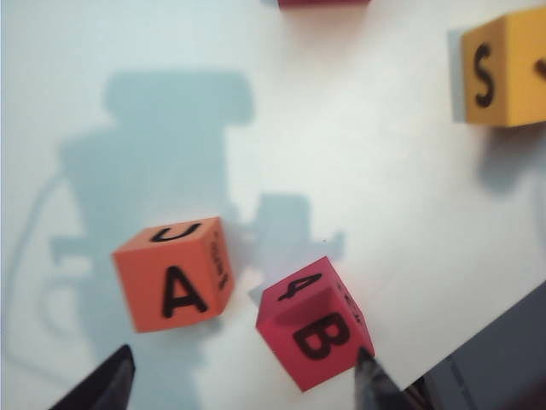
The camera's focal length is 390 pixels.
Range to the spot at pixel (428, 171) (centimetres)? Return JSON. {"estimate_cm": 24.4}
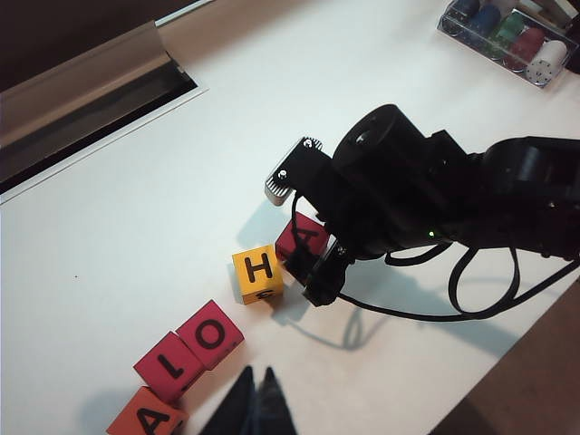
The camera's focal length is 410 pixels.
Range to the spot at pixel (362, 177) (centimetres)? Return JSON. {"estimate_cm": 29.8}
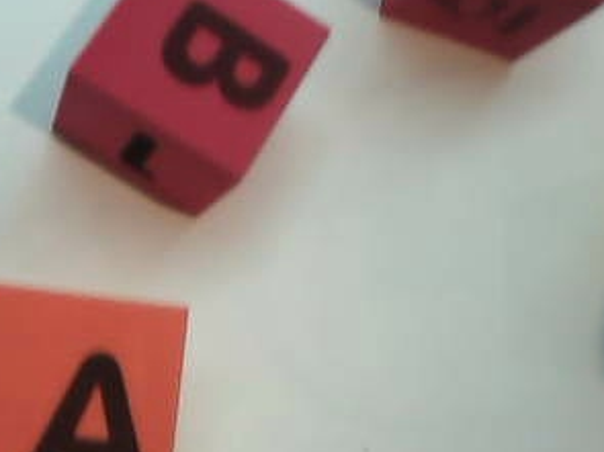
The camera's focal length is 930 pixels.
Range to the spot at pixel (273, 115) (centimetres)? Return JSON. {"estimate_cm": 23.6}
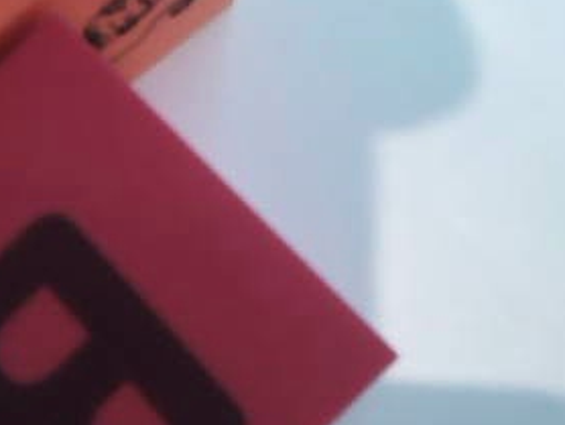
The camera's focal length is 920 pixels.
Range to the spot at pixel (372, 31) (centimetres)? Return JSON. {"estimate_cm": 14.4}
